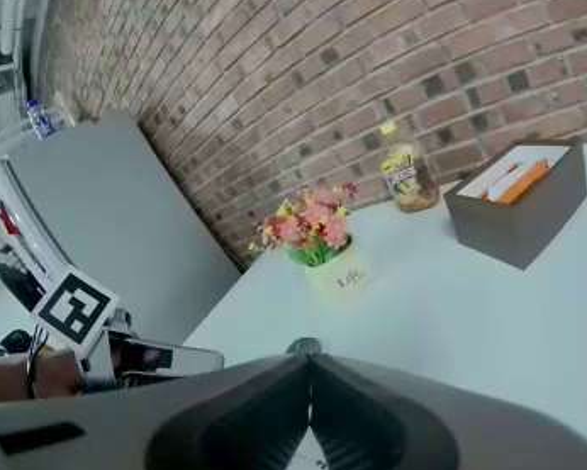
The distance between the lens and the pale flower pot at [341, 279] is 41.5 cm.
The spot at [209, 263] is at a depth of 107.1 cm.
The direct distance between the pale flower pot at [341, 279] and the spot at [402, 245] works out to 14.9 cm.
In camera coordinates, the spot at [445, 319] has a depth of 27.9 cm.
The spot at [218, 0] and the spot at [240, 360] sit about 89.9 cm from each other.
